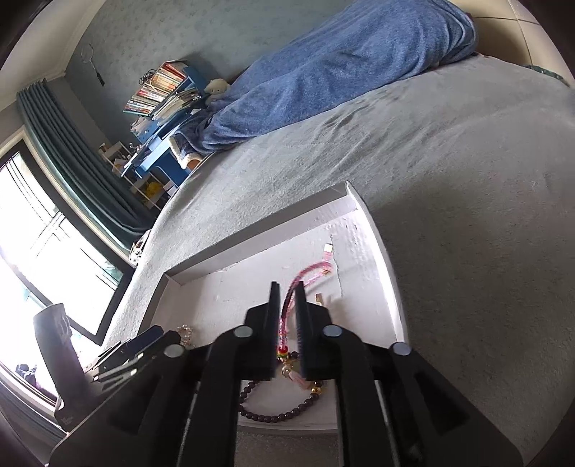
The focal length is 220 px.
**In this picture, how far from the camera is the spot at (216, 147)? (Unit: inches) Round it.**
34 inches

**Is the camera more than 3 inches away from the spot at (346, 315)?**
yes

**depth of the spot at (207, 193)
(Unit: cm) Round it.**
59 centimetres

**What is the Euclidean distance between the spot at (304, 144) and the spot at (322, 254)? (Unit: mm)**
318 millimetres

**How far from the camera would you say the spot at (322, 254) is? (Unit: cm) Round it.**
20 centimetres

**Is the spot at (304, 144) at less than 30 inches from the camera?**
yes

